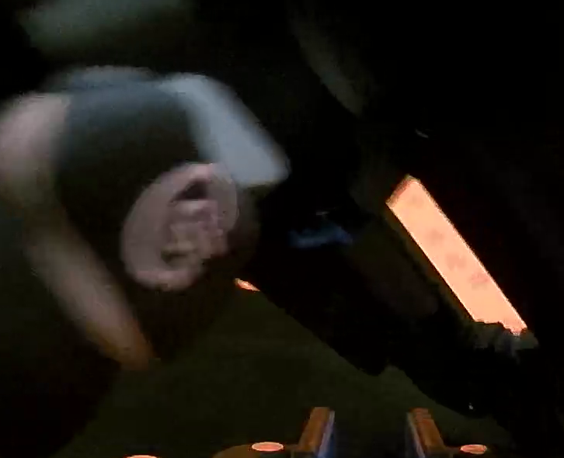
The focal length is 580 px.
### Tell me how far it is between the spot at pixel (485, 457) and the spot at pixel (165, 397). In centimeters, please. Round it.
Just about 16 centimeters.

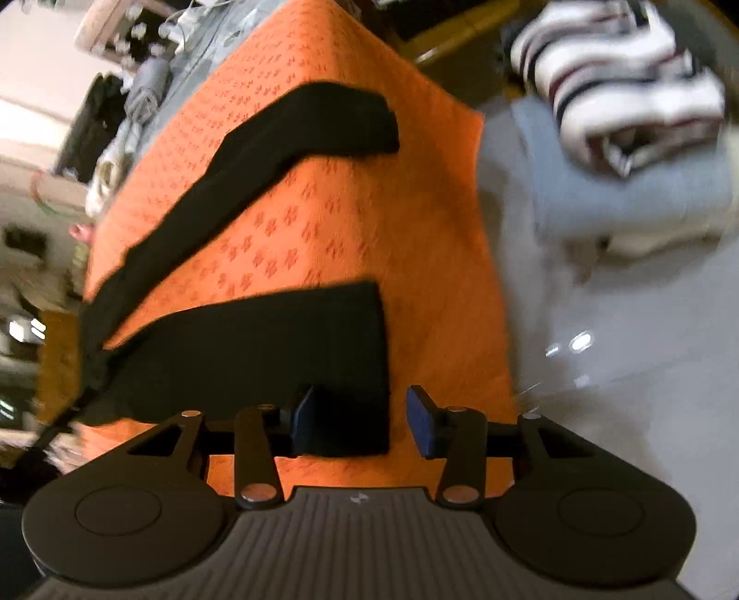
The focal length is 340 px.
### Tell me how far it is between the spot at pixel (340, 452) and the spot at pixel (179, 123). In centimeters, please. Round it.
Just about 50 centimeters.

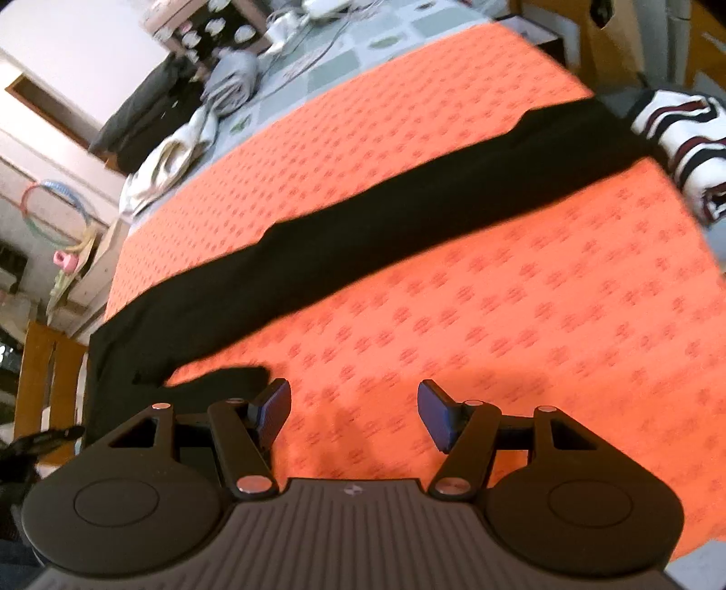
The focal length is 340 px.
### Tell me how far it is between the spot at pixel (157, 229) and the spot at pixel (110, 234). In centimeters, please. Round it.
Just about 250 centimeters.

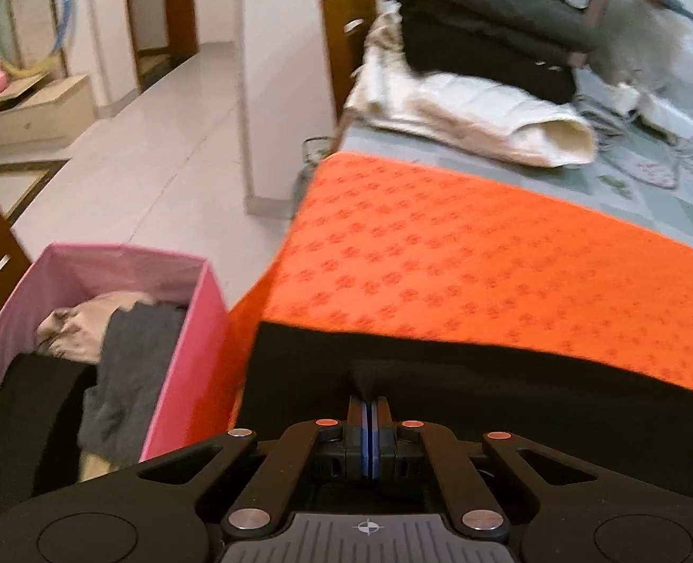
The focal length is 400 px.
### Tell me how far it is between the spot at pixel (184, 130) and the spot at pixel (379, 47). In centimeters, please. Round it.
Just about 173 centimeters.

